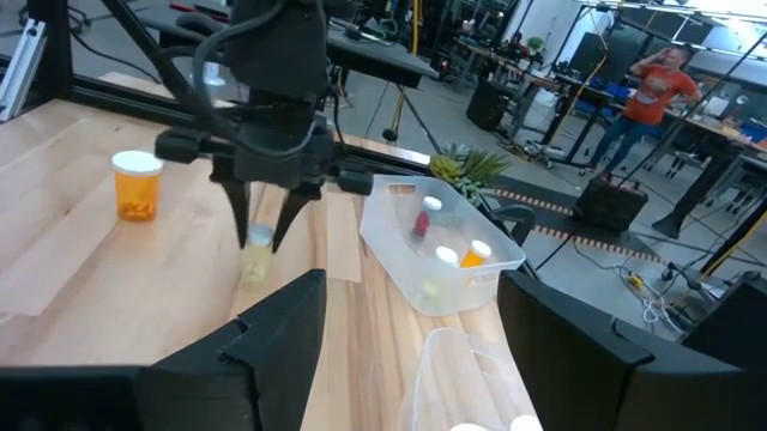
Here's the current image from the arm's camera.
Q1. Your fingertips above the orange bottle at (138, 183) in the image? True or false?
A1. False

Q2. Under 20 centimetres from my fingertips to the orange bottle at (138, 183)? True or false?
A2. False

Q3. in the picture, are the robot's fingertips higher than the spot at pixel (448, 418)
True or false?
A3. True

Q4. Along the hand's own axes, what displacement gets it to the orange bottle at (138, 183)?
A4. Left 26.2 centimetres, down 5.1 centimetres, forward 28.6 centimetres

